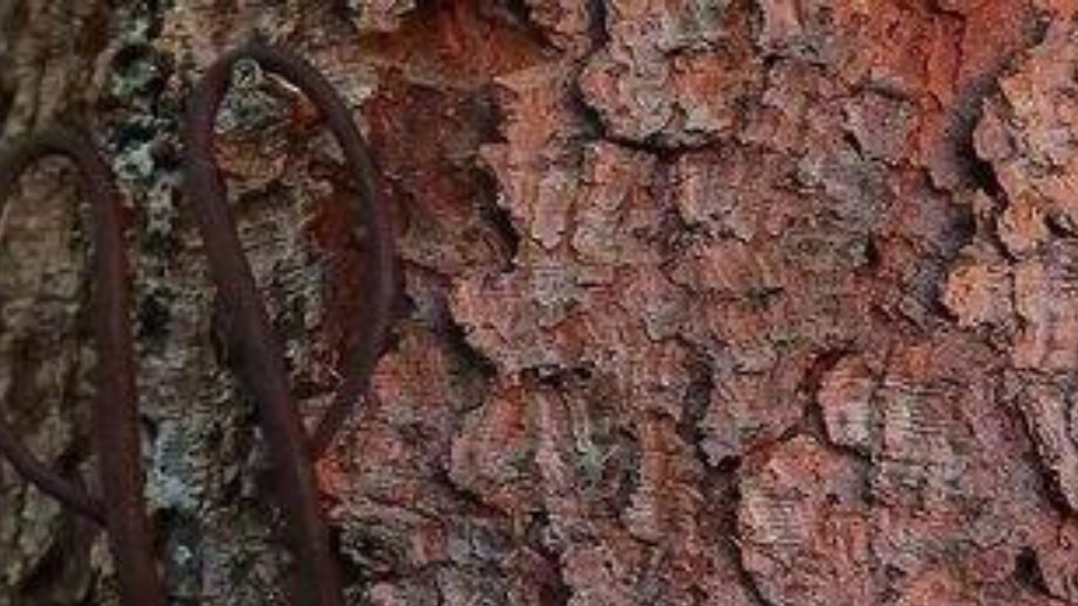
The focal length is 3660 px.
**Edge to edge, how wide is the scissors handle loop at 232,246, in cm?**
3.8

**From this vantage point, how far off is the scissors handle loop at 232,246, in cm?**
76.4

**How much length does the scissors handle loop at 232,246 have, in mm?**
79

